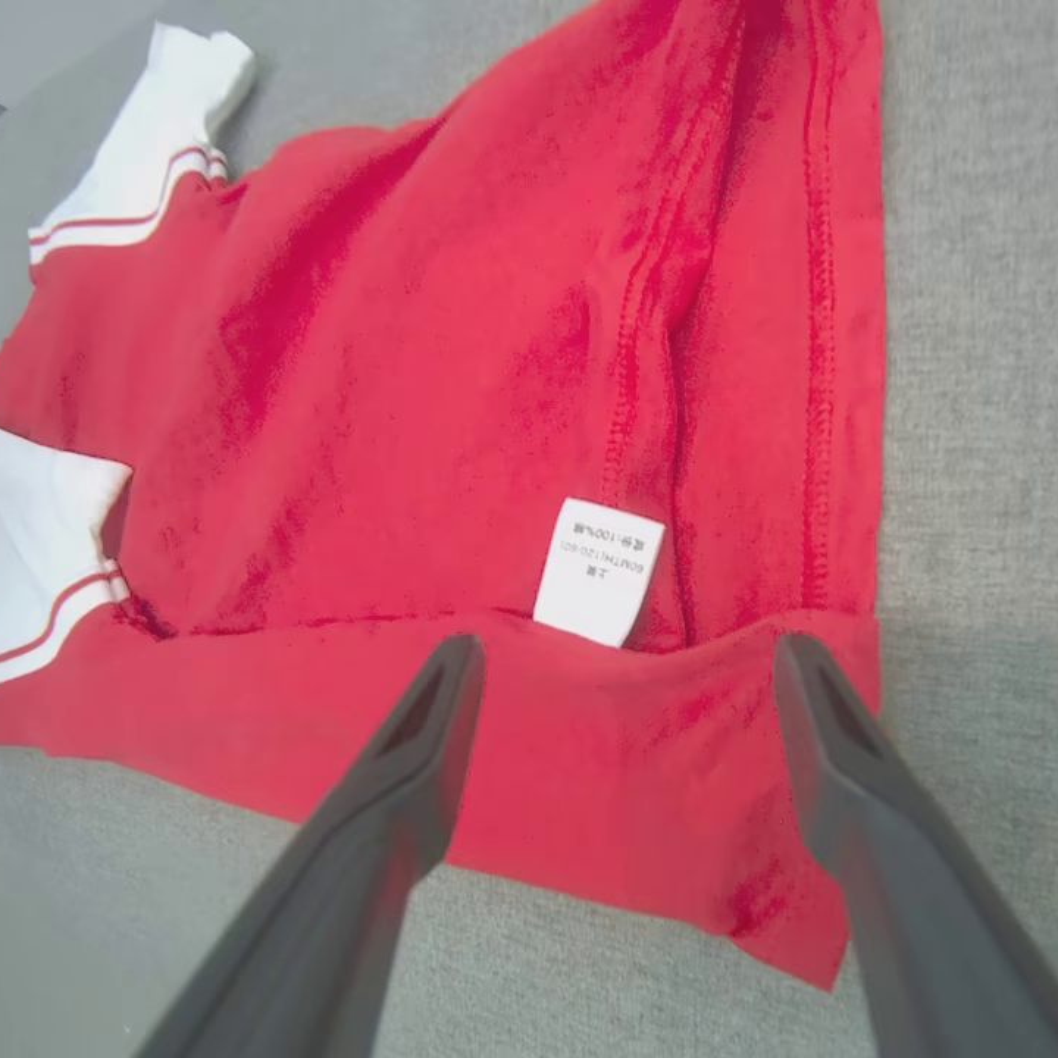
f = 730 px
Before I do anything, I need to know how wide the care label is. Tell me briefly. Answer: Probably around 2.6 centimeters.
